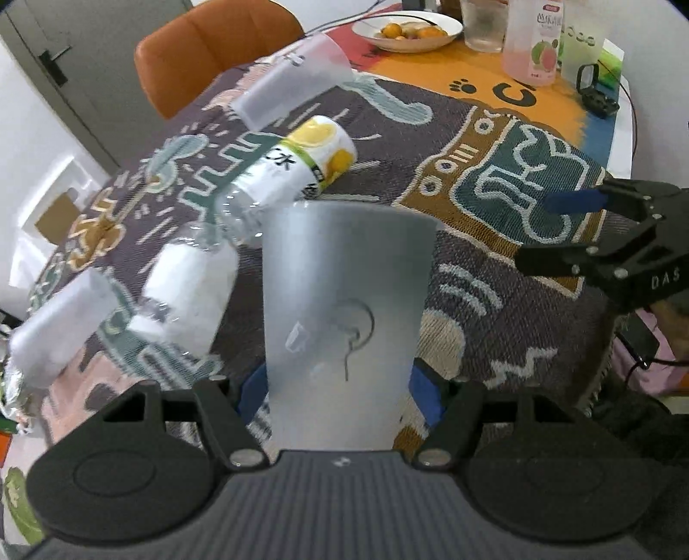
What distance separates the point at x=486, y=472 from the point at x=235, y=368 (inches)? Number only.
8.9

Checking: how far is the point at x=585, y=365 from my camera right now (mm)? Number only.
190

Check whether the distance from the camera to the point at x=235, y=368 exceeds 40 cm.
No

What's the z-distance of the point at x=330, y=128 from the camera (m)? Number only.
0.258

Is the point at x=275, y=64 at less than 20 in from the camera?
Yes

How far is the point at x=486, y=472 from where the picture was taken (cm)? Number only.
5.1

